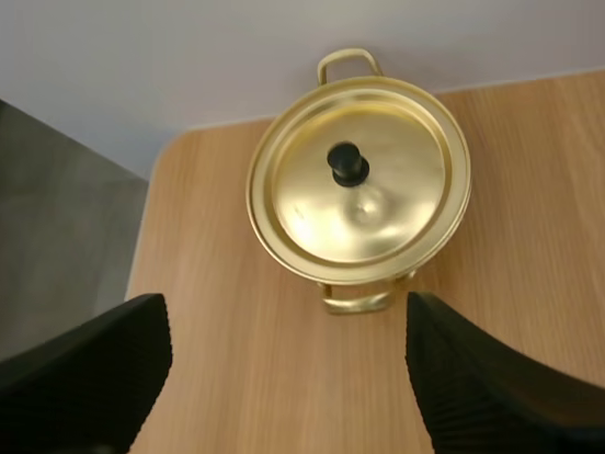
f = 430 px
(1) I'd like to know the width of the black knob. (in centimeters) Just the number.
Solution: 2.5
(2) What depth does the camera see the black knob at? (in centimeters) Just the number.
Solution: 29.5
